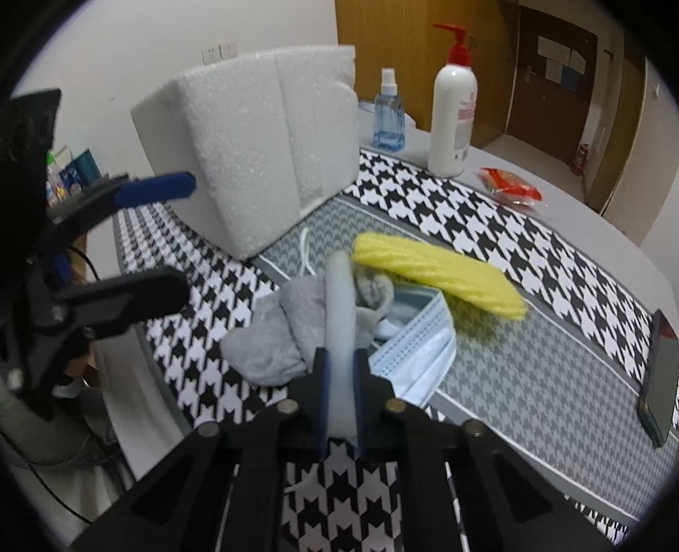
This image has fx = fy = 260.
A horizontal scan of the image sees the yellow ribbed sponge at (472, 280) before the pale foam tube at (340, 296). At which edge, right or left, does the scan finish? Left
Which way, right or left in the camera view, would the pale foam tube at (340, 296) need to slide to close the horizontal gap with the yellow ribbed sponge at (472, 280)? Right
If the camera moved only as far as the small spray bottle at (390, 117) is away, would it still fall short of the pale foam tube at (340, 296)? No
